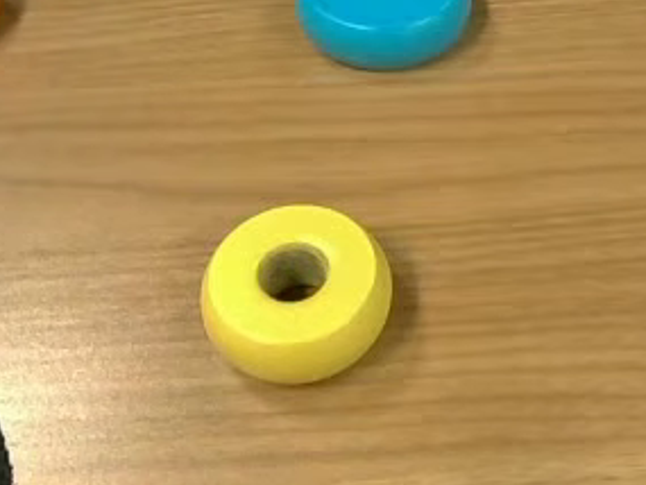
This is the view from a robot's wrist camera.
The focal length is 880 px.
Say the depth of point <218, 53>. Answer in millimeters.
317mm from the camera.

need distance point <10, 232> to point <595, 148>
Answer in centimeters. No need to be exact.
About 18cm apart.

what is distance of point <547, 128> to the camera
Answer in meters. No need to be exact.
Roughly 0.28m from the viewpoint.

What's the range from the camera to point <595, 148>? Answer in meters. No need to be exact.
It's roughly 0.27m from the lens.

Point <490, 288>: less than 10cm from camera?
No

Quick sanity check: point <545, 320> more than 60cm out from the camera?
No

